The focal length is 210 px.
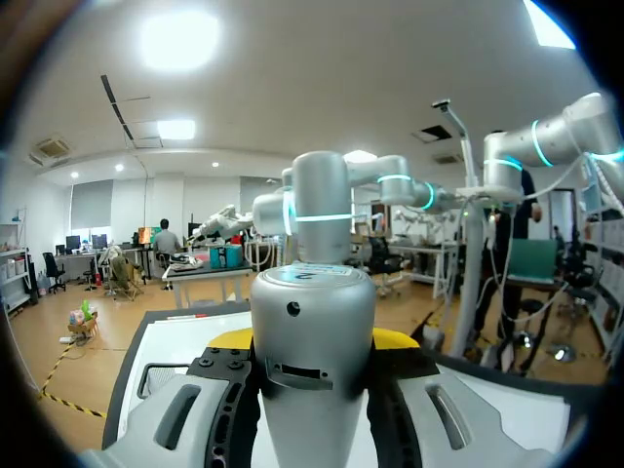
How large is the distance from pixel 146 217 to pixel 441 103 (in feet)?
17.155

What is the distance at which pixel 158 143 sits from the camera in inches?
98.80

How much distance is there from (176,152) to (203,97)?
1706 millimetres

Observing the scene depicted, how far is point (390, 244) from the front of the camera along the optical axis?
3531 mm

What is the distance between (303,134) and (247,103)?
1207 millimetres

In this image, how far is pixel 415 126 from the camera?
251.4cm

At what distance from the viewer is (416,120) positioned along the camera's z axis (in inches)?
92.39

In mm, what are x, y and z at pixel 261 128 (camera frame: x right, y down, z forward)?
(-868, -1781, 2815)

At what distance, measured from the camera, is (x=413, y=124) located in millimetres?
2467

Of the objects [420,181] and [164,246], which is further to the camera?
[164,246]

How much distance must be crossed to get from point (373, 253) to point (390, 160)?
2940 millimetres

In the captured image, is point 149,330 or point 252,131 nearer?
point 149,330

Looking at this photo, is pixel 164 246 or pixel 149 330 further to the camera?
pixel 164 246

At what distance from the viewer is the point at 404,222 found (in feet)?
12.013

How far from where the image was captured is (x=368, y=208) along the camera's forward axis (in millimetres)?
5356

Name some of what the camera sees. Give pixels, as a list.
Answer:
- probe [313, 340]

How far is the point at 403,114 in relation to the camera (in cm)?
226.9

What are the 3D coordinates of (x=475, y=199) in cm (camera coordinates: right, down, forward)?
(71.1, -19.0, 71.6)
